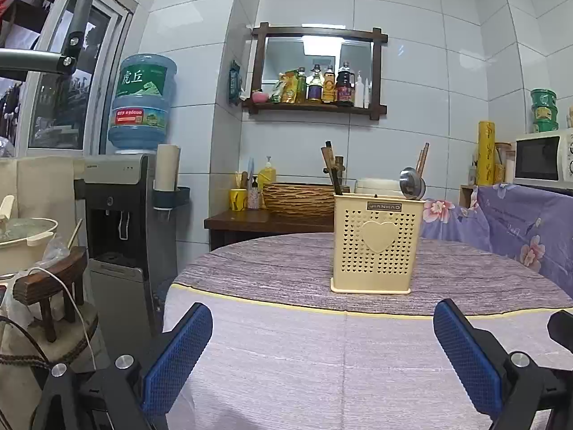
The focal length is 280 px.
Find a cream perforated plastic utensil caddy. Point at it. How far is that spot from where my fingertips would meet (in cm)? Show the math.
Where the fingertips would meet: pixel (322, 296), depth ≈ 13.1 cm
Cream perforated plastic utensil caddy: pixel (376, 229), depth ≈ 40.4 cm
Forward = object depth − fingertip depth = 40.4 − 13.1 = 27.3 cm
Right of the fingertips ≈ 7.9 cm
Down from the fingertips ≈ -2.7 cm
Straight-line distance = √(forward² + right² + down²) = √(27.3² + 7.9² + (-2.7)²) = 28.5 cm
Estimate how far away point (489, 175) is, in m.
1.23
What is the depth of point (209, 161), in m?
1.04
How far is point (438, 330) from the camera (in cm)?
10.1
